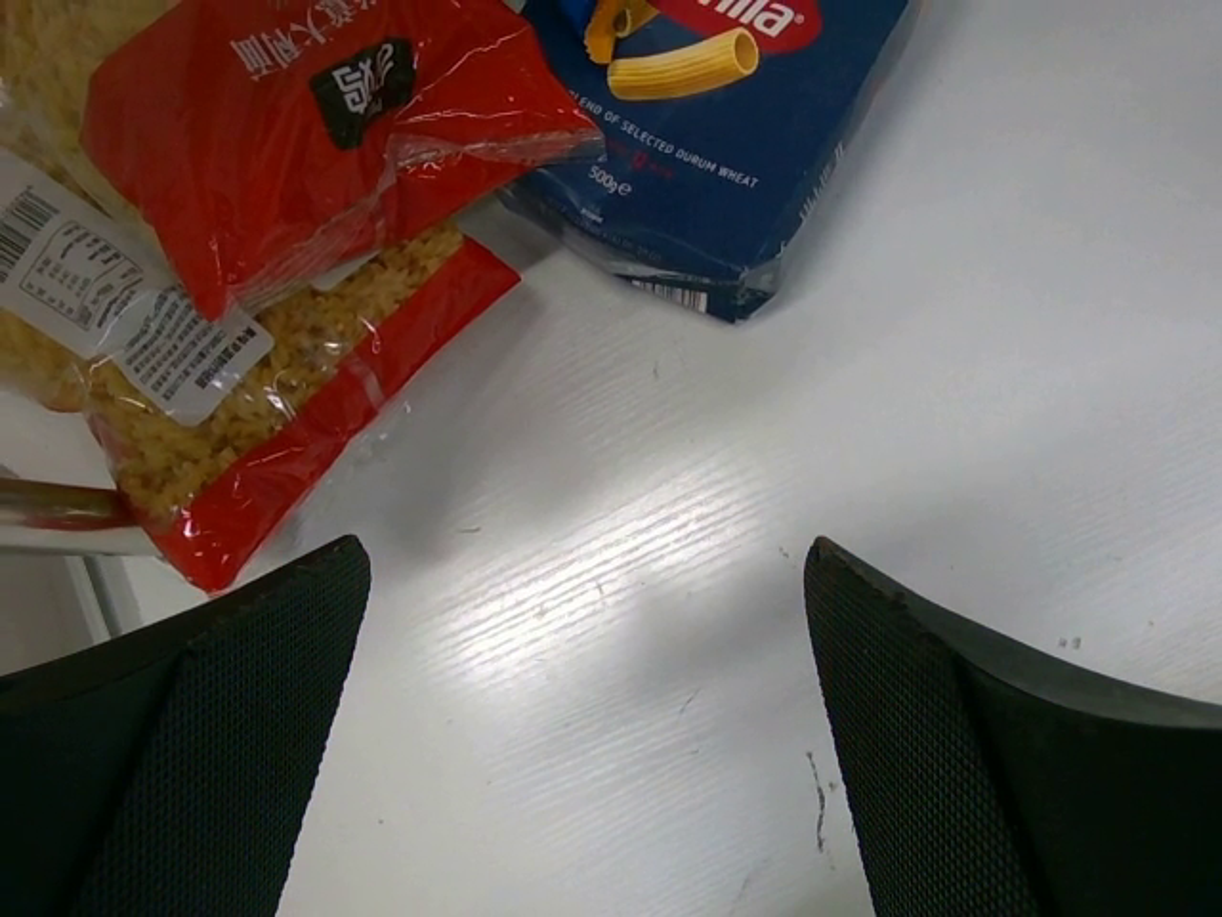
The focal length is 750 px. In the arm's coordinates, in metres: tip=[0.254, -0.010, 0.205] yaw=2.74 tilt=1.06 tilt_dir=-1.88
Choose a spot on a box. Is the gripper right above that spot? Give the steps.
Box: at (743, 115)
Spot straight below the gripper: (670, 575)
Gap right in the image ~ 0.037 m
Gap up in the image ~ 0.177 m
Image right, in the arm's axes = (cos(yaw), sin(yaw)) = (cos(2.74), sin(2.74)) = (-0.920, 0.391)
Image up, in the arm's axes = (-sin(yaw), cos(yaw)) = (-0.391, -0.920)
Move = gap right * image right + gap up * image up = 0.037 * (-0.920, 0.391) + 0.177 * (-0.391, -0.920) = (-0.103, -0.148) m
Goal = tip + move = (0.254, -0.010) + (-0.103, -0.148) = (0.151, -0.158) m
Length of the move = sqrt((-0.103)**2 + (-0.148)**2) = 0.180 m
Lined up (within 0.02 m)? 0.180 >= 0.02, so no
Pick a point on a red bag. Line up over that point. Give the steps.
Red bag: at (289, 136)
Spot straight below the gripper: (670, 575)
Gap right in the image ~ -0.104 m
Gap up in the image ~ 0.131 m
Image right, in the arm's axes = (cos(yaw), sin(yaw)) = (cos(2.74), sin(2.74)) = (-0.920, 0.391)
Image up, in the arm's axes = (-sin(yaw), cos(yaw)) = (-0.391, -0.920)
Move = gap right * image right + gap up * image up = -0.104 * (-0.920, 0.391) + 0.131 * (-0.391, -0.920) = (0.044, -0.161) m
Goal = tip + move = (0.254, -0.010) + (0.044, -0.161) = (0.298, -0.171) m
Length of the move = sqrt(0.044**2 + (-0.161)**2) = 0.167 m
Lined up to begin with (within 0.02 m)? 0.167 >= 0.02, so no
